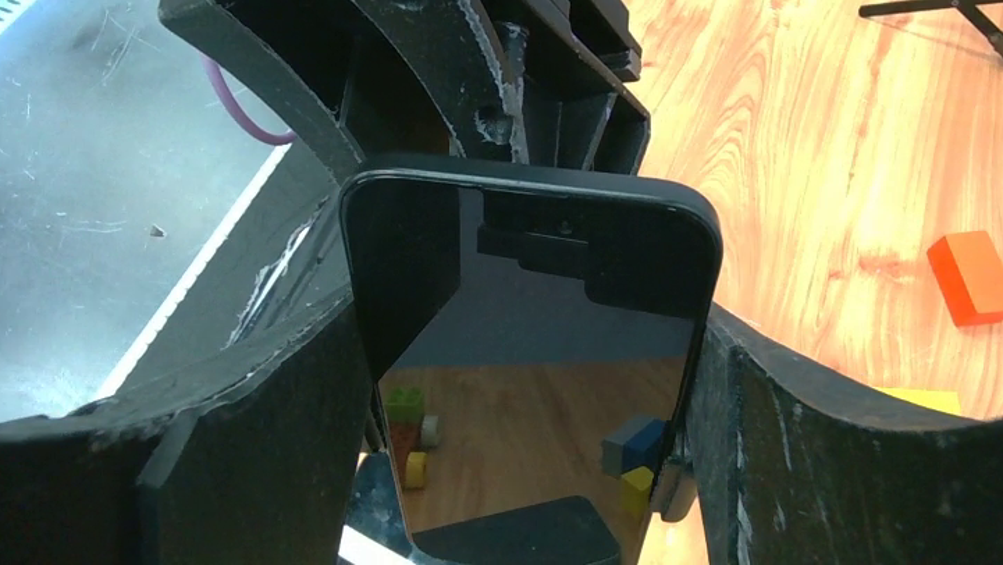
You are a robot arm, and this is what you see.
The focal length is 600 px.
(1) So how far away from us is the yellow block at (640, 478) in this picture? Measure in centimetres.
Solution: 13.7 cm
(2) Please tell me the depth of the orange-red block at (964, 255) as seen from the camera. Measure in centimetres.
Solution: 34.5 cm
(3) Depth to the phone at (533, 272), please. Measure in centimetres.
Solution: 11.0 cm
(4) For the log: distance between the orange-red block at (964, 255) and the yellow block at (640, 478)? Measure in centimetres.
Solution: 30.5 cm
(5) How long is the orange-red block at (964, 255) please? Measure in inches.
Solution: 2.1 in
